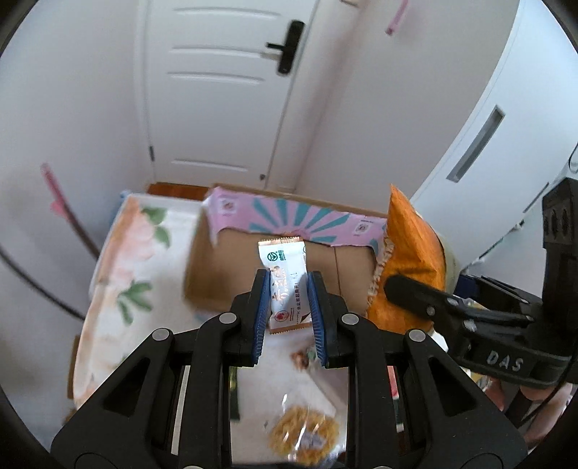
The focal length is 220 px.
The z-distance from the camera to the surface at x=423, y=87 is 36 cm.
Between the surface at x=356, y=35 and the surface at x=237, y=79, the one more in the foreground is the surface at x=356, y=35.
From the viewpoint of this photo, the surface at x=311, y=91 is 94 cm away.
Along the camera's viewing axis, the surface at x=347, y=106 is 76 cm out.
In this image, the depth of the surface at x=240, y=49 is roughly 75 cm.
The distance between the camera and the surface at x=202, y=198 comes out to 133 cm.
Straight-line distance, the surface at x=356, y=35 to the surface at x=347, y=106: 36 cm.
